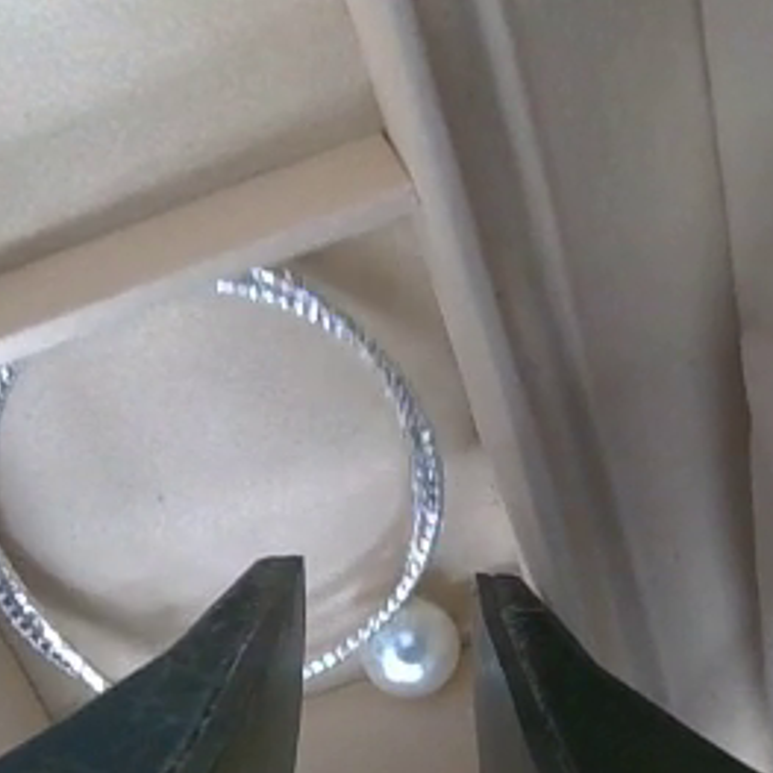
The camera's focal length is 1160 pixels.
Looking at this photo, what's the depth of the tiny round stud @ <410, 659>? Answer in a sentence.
The depth of the tiny round stud @ <410, 659> is 7.0 in.

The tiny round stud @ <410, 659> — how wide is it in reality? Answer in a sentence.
The estimated width of the tiny round stud @ <410, 659> is 0.6 in.

